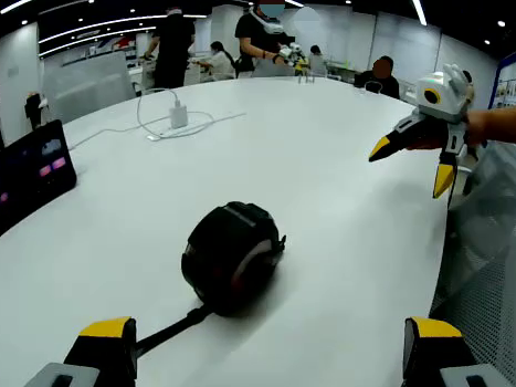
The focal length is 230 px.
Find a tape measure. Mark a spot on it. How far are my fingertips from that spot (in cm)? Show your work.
Where the fingertips would meet: pixel (284, 323), depth ~ 11.6 cm
Tape measure: pixel (230, 255), depth ~ 15.5 cm
Ahead = object depth - fingertip depth = 15.5 - 11.6 = 3.9 cm
Right of the fingertips ~ -3.5 cm
Down from the fingertips ~ -3.0 cm
Straight-line distance = sqrt(ahead**2 + right**2 + down**2) = sqrt(3.9**2 + (-3.5)**2 + (-3.0)**2) = 6.0 cm
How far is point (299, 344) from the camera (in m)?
0.185
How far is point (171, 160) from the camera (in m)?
0.402
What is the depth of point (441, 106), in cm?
24.4
